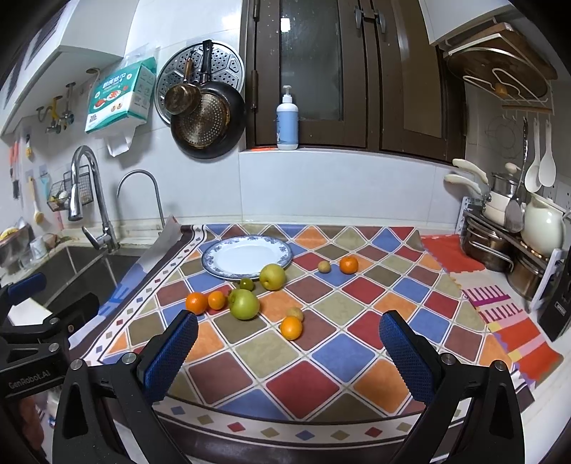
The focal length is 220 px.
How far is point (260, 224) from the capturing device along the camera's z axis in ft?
2.045

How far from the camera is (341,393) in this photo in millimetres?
221

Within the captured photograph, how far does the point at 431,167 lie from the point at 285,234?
0.497 meters

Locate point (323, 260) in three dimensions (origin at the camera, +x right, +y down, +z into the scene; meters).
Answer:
(0.083, 0.036, 0.518)

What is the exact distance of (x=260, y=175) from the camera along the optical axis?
58.4 cm

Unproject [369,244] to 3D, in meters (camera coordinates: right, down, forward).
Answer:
(0.228, -0.004, 0.592)

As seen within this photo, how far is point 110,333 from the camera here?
0.274 m

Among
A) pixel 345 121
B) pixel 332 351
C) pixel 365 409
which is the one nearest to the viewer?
pixel 365 409

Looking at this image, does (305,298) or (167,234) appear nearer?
(305,298)

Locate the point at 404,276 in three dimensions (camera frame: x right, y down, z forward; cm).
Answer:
(26.4, 6.9, 44.9)

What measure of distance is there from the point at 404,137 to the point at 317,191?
0.344m

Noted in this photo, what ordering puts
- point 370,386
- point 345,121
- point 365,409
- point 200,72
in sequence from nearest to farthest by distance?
point 365,409 < point 370,386 < point 200,72 < point 345,121

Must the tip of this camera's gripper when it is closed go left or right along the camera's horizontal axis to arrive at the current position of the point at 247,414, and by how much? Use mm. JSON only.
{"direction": "left", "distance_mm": 48}

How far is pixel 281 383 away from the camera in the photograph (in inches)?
9.43

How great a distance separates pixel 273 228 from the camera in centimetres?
61.7

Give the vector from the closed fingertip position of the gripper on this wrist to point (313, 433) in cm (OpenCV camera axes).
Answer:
(2.6, 16.8, 4.5)

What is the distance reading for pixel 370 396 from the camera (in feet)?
0.696

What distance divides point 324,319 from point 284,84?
0.635 m

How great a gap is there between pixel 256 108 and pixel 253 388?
0.670m

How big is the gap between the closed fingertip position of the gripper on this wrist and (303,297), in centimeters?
27.7

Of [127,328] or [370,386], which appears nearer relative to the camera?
[370,386]

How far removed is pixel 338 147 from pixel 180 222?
1.810 feet

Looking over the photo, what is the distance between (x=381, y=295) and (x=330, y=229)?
0.859 feet

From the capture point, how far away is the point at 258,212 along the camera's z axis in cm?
63.4

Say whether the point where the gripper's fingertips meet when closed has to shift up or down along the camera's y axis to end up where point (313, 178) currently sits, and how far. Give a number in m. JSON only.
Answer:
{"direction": "up", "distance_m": 0.221}

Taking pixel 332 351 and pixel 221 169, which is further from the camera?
pixel 221 169

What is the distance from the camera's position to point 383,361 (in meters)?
0.259
